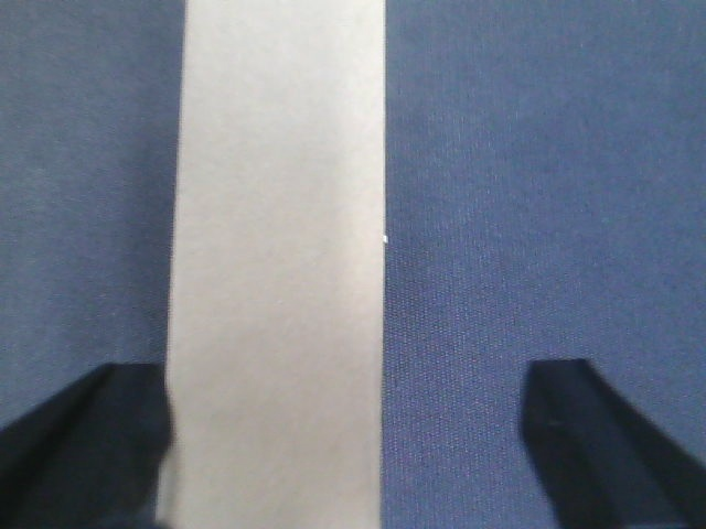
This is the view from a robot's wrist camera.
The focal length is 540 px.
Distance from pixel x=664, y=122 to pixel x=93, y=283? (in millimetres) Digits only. 337
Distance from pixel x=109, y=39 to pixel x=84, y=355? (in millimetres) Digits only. 178
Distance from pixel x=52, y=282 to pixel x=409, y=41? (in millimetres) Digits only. 241
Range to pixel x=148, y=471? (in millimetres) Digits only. 96
